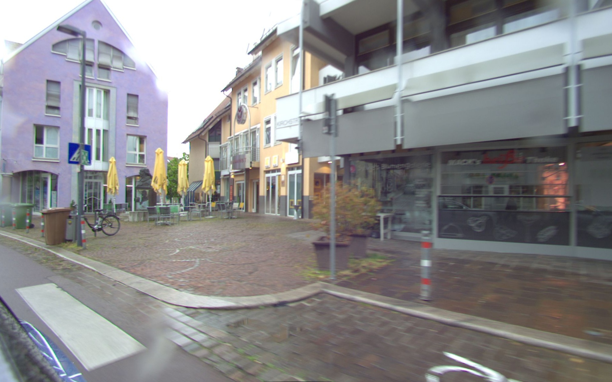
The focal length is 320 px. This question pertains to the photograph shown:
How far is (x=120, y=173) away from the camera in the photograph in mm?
22504

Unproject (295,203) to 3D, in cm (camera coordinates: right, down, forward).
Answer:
(-31, 77, 1808)

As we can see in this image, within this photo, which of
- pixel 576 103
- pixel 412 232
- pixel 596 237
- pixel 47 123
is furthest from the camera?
pixel 47 123

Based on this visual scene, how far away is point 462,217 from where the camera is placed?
789 cm

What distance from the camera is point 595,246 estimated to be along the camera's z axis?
672 cm

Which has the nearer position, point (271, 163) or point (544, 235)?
point (544, 235)

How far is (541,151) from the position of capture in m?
8.68

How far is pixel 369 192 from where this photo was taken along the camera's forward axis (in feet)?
21.2

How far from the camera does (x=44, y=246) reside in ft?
30.0

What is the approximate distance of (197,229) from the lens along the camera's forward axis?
13.1 meters

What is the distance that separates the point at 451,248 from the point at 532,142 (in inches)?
118

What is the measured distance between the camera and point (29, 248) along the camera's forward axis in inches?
354

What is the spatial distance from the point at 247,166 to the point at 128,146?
932cm

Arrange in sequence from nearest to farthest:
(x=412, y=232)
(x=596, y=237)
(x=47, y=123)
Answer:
(x=596, y=237) → (x=412, y=232) → (x=47, y=123)

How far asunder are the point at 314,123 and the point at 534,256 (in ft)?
19.8

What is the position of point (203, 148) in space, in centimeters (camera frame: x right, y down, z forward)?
(-1002, -410, 3262)

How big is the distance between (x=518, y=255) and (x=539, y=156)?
2281 millimetres

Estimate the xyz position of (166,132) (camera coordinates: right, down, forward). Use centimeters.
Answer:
(-1023, -425, 2424)

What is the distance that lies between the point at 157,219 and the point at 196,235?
4.70 m

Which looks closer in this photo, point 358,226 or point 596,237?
point 358,226

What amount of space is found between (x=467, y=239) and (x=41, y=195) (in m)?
24.9

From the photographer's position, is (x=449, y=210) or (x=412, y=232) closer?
(x=449, y=210)

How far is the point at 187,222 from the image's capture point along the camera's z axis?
52.5 feet
